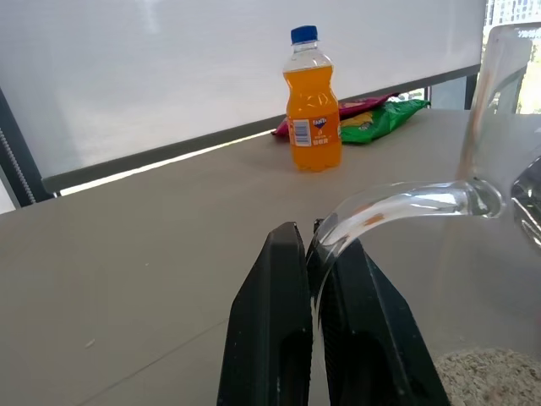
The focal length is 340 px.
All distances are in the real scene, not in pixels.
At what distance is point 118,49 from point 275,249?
2.254 feet

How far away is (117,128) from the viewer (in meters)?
0.655

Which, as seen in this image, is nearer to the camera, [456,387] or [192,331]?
[456,387]

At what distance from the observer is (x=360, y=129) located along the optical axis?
20.02 inches

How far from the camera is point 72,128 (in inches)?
24.13

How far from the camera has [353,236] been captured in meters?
0.077

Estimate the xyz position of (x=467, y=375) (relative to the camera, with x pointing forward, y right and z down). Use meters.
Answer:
(0.133, 0.079, 0.069)

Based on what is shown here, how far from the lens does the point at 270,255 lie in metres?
0.074

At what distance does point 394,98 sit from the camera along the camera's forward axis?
1.946ft

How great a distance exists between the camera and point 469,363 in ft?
0.453

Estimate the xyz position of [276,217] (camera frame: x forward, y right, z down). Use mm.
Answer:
(311, 5, 12)

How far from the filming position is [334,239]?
0.256 ft

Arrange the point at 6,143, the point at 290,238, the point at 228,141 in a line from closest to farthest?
1. the point at 290,238
2. the point at 6,143
3. the point at 228,141

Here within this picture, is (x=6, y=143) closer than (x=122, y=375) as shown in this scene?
No

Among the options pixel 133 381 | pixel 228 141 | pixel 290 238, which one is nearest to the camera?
pixel 290 238

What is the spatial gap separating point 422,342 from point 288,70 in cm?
38.0

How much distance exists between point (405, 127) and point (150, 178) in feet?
1.391

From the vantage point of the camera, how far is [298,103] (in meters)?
0.399

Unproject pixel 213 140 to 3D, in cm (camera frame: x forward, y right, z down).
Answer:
(77.1, -13.5, -14.9)

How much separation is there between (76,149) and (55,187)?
3.20 inches

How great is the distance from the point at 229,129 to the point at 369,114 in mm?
359

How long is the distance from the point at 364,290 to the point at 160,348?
0.523 feet
